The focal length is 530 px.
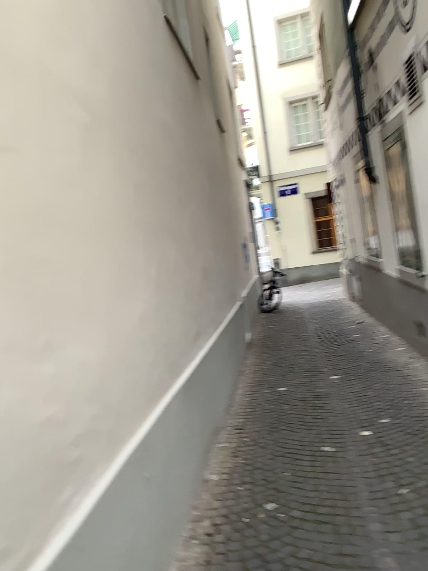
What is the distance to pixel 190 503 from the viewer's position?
3051 mm

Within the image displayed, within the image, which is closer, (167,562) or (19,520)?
(19,520)

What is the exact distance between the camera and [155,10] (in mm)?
4258

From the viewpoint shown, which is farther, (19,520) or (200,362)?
(200,362)

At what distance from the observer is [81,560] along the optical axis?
165 centimetres

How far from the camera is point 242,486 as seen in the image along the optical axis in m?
3.29

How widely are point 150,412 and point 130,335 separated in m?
0.42

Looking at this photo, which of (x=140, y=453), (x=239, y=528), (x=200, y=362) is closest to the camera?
(x=140, y=453)

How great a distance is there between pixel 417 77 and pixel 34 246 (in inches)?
159

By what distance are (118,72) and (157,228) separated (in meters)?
0.92

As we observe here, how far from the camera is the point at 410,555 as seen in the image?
2.41 metres

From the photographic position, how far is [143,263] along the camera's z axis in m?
2.85

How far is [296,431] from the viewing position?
163 inches

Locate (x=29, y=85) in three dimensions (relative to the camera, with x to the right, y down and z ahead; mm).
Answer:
(-617, -670, 1778)

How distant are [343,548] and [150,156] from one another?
2.41 meters

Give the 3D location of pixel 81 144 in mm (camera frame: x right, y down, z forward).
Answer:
(-540, -573, 2159)

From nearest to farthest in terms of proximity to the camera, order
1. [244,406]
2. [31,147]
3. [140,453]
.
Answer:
1. [31,147]
2. [140,453]
3. [244,406]

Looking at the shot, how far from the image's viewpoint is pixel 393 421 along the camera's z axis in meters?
4.06

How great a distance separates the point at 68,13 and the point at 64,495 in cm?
188

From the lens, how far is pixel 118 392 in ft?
7.40

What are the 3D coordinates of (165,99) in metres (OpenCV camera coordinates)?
(-0.36, -1.38, 3.96)

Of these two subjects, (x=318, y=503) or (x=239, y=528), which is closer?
(x=239, y=528)

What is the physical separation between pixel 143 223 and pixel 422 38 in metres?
2.95
